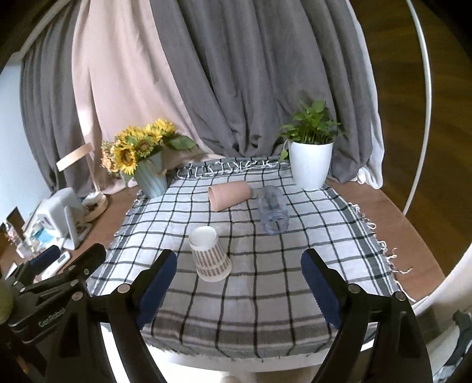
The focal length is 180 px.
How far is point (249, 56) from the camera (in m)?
0.431
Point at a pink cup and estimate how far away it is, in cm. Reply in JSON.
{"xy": [229, 195], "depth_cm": 48.8}
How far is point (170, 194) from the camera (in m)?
0.629
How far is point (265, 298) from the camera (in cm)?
28.1
